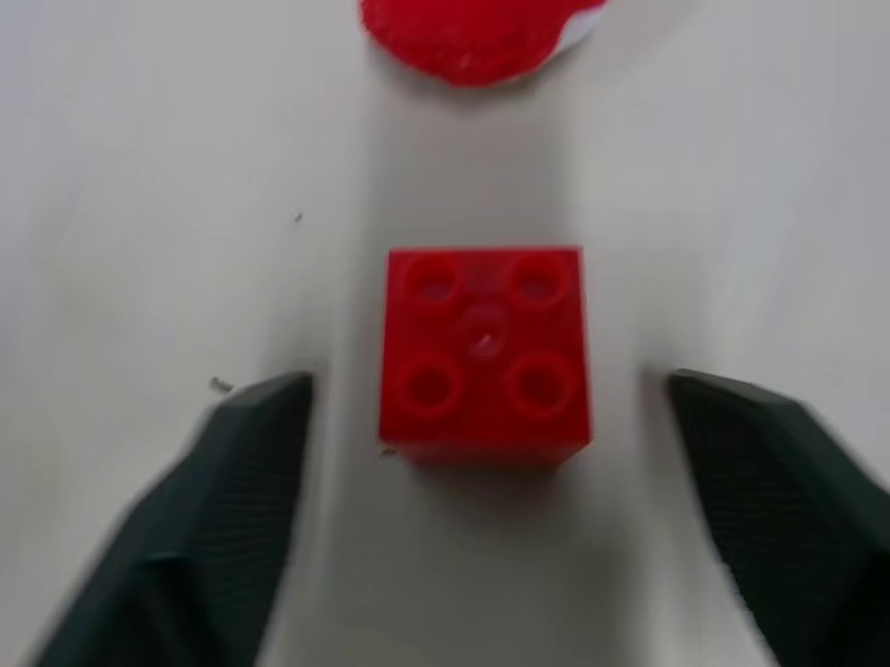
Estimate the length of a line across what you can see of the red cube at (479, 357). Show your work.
Physical size: about 3.0 cm
Edges: (384, 357), (586, 357)
Size in pixels = 586 - 384 = 202 px
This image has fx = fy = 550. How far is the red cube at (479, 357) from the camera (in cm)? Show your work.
Distance from the camera = focal length * physical size / size in pixels = 550 * 3.0 / 202 = 8.2 cm
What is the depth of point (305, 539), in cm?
9.9
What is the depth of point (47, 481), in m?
0.108
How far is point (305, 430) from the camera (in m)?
0.093
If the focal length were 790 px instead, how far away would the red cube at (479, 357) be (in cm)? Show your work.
Distance from the camera = focal length * physical size / size in pixels = 790 * 3.0 / 202 = 11.7 cm
